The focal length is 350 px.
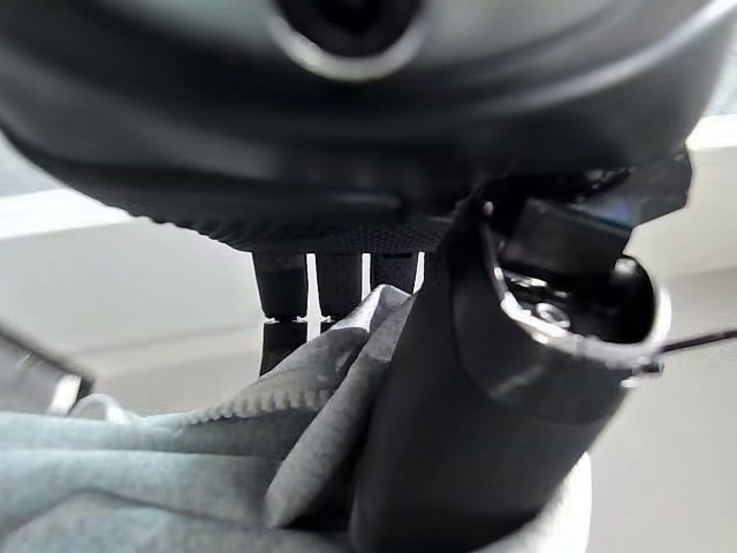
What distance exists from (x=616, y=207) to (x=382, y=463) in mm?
70

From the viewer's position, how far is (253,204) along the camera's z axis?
61 millimetres

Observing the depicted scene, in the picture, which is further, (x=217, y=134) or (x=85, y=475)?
(x=85, y=475)

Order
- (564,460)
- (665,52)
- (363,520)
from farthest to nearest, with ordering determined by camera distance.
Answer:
(363,520), (564,460), (665,52)

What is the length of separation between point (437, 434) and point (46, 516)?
9.3cm

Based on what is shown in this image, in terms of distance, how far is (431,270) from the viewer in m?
0.074

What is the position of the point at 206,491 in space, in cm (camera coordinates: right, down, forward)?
(-4.4, 4.9, 8.6)

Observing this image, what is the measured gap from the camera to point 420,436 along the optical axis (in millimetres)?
70

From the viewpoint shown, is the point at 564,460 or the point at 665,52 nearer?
the point at 665,52

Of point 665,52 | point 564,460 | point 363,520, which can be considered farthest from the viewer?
point 363,520

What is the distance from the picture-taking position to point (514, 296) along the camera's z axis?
5.9 centimetres

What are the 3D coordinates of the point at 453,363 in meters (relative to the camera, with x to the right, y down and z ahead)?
(0.012, 0.013, 0.062)

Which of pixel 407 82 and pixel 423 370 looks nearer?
pixel 407 82

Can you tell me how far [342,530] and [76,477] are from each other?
67 mm

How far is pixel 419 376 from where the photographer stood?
69 millimetres

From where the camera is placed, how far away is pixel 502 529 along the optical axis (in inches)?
3.01

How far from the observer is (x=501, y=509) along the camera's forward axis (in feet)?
0.239

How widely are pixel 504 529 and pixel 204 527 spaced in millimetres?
68

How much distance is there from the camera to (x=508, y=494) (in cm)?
7.0

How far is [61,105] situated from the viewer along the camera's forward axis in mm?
45

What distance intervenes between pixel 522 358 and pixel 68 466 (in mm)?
112

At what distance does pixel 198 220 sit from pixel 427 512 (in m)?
0.077

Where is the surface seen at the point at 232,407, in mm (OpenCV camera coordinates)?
(-41, 32, 94)
